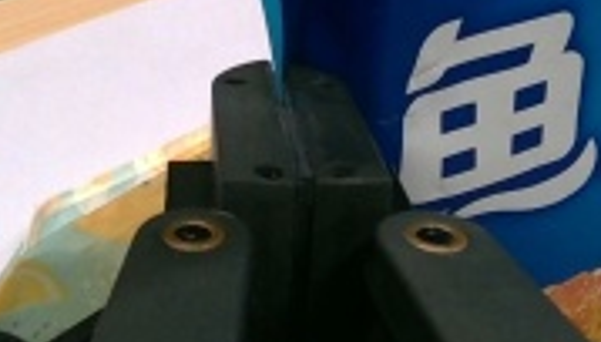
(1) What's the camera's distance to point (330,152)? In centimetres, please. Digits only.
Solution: 8.7
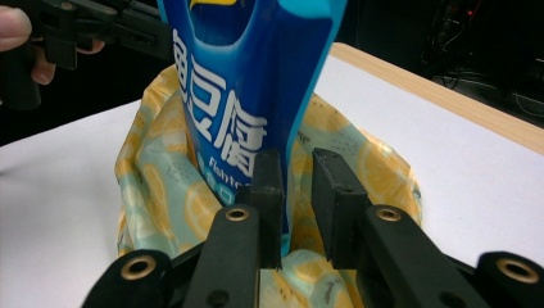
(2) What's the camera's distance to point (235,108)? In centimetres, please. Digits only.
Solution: 12.6
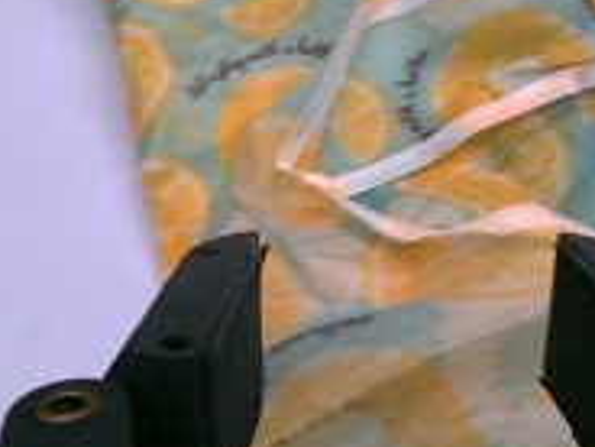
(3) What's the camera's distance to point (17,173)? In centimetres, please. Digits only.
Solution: 24.3
